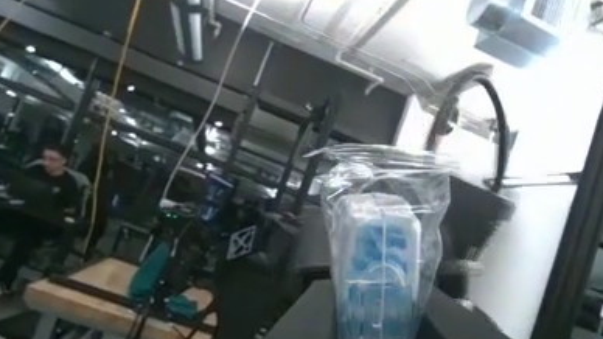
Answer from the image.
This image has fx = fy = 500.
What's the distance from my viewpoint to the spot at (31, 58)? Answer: 4.65m.
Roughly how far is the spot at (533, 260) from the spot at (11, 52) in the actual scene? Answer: 5.00m.
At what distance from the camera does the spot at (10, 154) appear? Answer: 4.30m.
